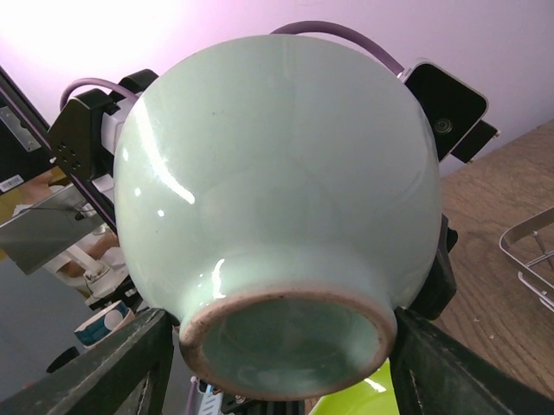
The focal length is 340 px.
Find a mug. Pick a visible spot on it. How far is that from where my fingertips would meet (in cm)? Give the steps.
Where the fingertips would meet: pixel (280, 329), depth ≈ 9.5 cm
Mug: pixel (275, 176), depth ≈ 7.6 cm
Forward = object depth - fingertip depth = 7.6 - 9.5 = -1.9 cm
Right of the fingertips ≈ -0.1 cm
Down from the fingertips ≈ -4.1 cm
Distance = sqrt(forward^2 + right^2 + down^2) = sqrt((-1.9)^2 + (-0.1)^2 + (-4.1)^2) = 4.5 cm
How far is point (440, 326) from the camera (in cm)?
37.7
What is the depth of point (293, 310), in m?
0.09
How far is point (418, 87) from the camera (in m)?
0.16
